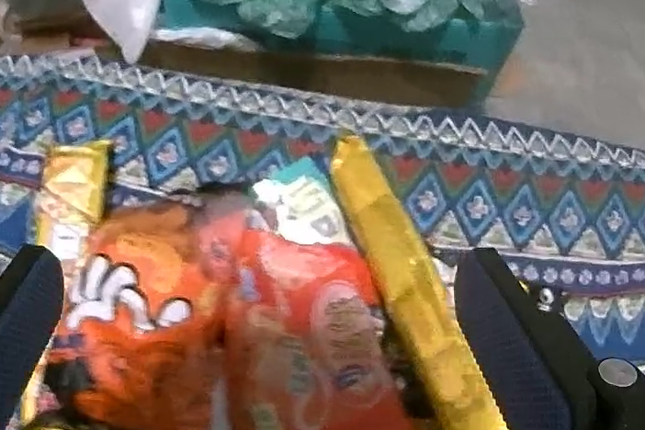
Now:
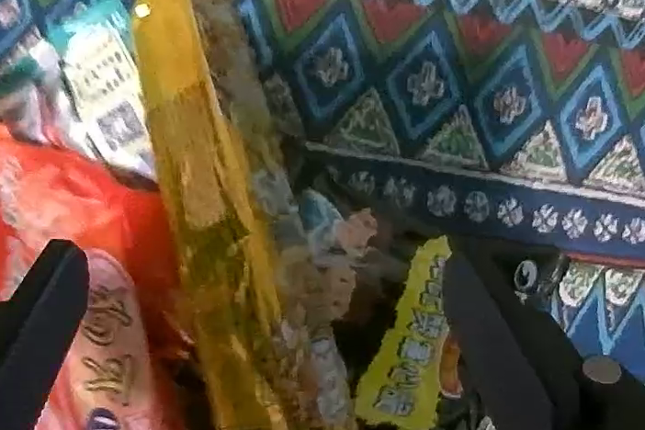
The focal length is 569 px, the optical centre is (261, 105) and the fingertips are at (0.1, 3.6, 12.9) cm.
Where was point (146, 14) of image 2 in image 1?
[341, 163]
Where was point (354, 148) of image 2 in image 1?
[444, 243]
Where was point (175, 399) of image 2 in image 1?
[388, 360]
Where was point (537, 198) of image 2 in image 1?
[544, 264]
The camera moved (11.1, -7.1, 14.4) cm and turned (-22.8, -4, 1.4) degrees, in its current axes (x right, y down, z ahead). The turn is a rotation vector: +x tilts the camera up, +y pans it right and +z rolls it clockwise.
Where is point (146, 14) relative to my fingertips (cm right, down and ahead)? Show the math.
Same point in image 1: (341, 163)
Lens distortion: small
Without the rotation = (341, 163) rotated by (22.8, 4, -1.4) degrees = (385, -72)
Parallax in x = 385 - 146 = 239 px
Pixels from centre = 385 - 261 = 124 px
Depth = (focal length * move right - pixels from centre * move ahead) / parallax = (569 * 11.1 - 124 * 14.4) / 239 = (6315.9 - 1785.6) / 239 = 4530.3 / 239 = 19.0 cm
Right of the camera = (x - centre x) * depth / focal length = (146 - 261) * 19.0 / 569 = -3.8 cm
Down from the camera = (y - centre y) * depth / focal length = (14 - 105) * 19.0 / 569 = -3.0 cm
From the fingertips = (right, down, depth) - fingertips = (-3.8, -3.0, 19.0) - (0.1, 3.6, 12.9) = (-3.9, -6.6, 6.1) cm
Would closing now pinch that exact spot? no
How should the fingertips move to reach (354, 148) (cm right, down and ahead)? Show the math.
Same point in image 1: (444, 243)
Lens distortion: too large to triangulate
Estimated depth ≈ 21.0 cm
Right of the camera = (x - centre x) * depth / focal length = (354 - 261) * 21.0 / 569 = 3.4 cm
Down from the camera = (y - centre y) * depth / focal length = (148 - 105) * 21.0 / 569 = 1.6 cm
From the fingertips = (right, down, depth) - fingertips = (3.4, 1.6, 21.0) - (0.1, 3.6, 12.9) = (3.3, -2.0, 8.1) cm
Would closing now pinch that exact spot? no
